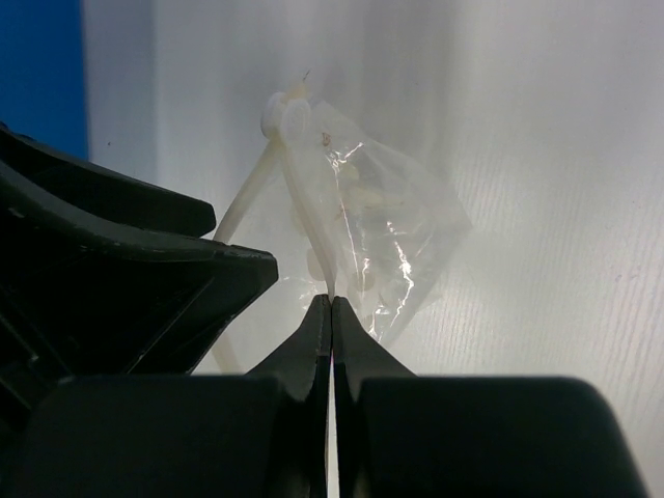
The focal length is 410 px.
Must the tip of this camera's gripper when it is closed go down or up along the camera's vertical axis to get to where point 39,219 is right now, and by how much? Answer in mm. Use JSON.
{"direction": "up", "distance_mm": 26}

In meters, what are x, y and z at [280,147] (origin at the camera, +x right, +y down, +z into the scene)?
(-0.037, -0.070, 0.267)

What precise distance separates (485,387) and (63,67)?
0.332 meters

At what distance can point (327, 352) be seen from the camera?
9.4cm

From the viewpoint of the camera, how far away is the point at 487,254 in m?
0.258

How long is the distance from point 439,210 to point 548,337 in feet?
0.361

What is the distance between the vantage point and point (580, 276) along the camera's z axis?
248 mm

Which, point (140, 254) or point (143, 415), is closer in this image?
point (143, 415)

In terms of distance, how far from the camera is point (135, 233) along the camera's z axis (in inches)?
4.17

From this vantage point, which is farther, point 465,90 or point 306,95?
point 306,95

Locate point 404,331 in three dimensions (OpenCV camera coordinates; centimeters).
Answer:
(4.8, 5.5, 28.5)

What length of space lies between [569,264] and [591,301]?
0.028 meters

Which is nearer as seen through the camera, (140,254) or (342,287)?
(140,254)

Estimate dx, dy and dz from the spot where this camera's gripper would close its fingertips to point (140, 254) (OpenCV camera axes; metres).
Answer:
(-0.048, -0.019, -0.046)

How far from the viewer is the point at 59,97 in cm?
26.8

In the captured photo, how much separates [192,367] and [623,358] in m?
0.260

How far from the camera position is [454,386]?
0.034 meters

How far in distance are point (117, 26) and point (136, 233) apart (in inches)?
9.73

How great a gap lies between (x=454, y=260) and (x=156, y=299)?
0.638 ft

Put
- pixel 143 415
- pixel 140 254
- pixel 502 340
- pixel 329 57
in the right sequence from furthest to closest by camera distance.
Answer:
pixel 502 340
pixel 329 57
pixel 140 254
pixel 143 415

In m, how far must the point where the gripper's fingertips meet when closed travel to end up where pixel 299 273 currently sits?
0.147

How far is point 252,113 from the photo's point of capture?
270 millimetres

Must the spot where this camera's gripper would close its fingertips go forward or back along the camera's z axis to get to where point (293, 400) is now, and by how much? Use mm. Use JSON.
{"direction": "back", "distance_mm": 109}

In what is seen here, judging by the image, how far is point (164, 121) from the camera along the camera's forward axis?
28.7cm

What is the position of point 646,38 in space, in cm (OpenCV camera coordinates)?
(16.2, -11.2, 21.0)

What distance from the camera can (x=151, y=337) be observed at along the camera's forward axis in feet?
0.389

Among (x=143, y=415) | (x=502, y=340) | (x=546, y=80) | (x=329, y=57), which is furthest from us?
(x=502, y=340)
